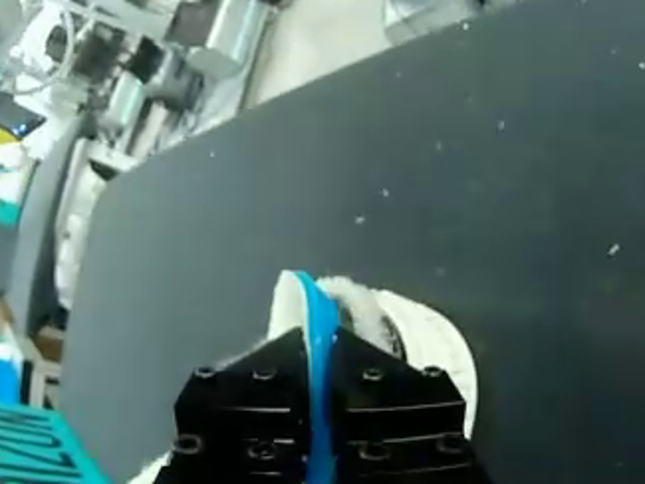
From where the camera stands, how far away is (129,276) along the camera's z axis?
1.322 ft

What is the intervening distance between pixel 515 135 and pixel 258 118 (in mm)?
203

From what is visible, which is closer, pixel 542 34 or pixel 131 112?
pixel 542 34

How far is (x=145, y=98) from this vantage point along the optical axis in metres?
2.863

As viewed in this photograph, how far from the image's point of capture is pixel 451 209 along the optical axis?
0.175 m

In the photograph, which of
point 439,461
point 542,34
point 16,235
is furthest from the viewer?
point 16,235

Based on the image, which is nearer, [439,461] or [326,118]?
[439,461]

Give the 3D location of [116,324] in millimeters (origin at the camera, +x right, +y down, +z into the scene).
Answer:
(-216, 92, 401)

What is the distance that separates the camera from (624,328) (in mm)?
113

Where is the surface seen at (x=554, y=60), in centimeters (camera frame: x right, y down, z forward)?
(10.3, -7.7, 15.1)

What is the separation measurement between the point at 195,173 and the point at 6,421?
1.318 feet

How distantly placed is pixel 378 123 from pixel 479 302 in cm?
11.2

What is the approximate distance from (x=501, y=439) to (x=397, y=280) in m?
0.083

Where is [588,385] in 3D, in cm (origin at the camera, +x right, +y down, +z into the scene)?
(9.0, 5.2, 11.7)

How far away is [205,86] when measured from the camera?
206.0 cm

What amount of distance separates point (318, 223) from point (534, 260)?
120 millimetres

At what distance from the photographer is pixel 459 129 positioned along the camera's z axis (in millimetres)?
181

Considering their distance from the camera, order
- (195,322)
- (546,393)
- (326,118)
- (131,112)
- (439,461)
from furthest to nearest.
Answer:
(131,112), (195,322), (326,118), (546,393), (439,461)

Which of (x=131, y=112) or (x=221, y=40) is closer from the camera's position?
(x=221, y=40)

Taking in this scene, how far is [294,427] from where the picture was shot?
0.082 meters

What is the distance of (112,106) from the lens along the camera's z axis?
109.30 inches

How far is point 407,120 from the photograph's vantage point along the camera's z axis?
204 millimetres

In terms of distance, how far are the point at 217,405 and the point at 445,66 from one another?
187 millimetres
